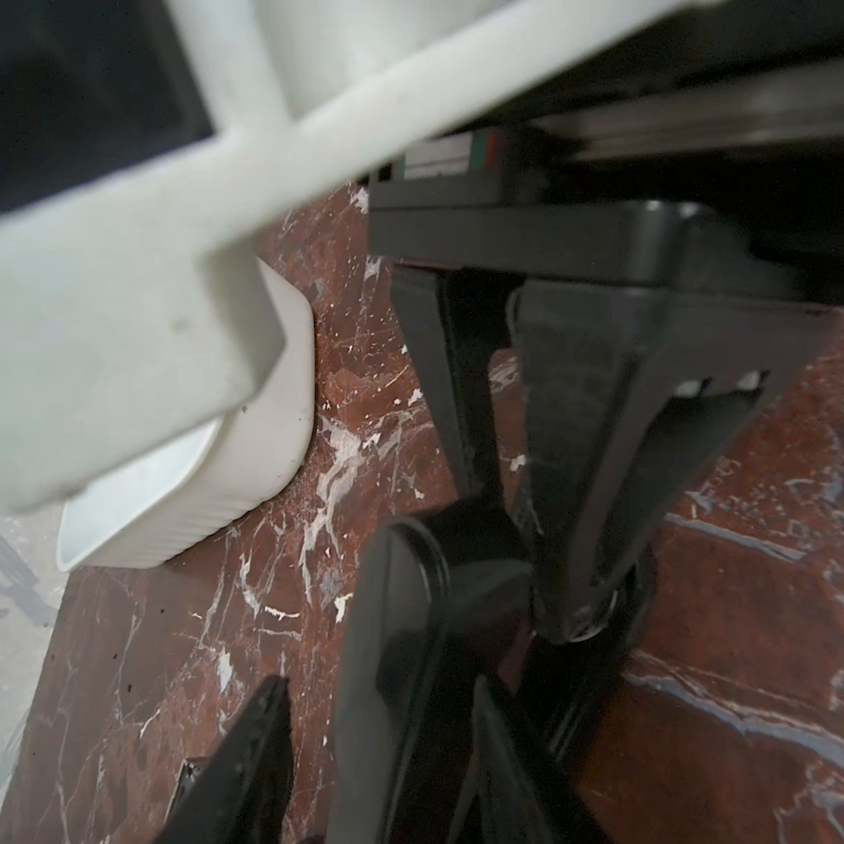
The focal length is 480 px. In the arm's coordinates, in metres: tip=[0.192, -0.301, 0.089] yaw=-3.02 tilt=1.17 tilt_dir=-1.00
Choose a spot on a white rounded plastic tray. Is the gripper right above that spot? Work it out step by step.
White rounded plastic tray: pixel (205, 489)
Going straight down, the gripper lands at: (377, 704)
Gap right in the picture ~ -0.154 m
Gap up in the picture ~ 0.096 m
Picture right, in the arm's axes = (cos(yaw), sin(yaw)) = (cos(-3.02), sin(-3.02)) = (-0.993, -0.121)
Picture up, in the arm's axes = (-sin(yaw), cos(yaw)) = (0.121, -0.993)
Move = gap right * picture right + gap up * picture up = -0.154 * (-0.993, -0.121) + 0.096 * (0.121, -0.993) = (0.165, -0.077) m
Target = tip + move = (0.192, -0.301) + (0.165, -0.077) = (0.357, -0.378) m
Distance to move = sqrt(0.165**2 + (-0.077)**2) = 0.182 m
Lined up (within 0.02 m)? 0.182 >= 0.02, so no
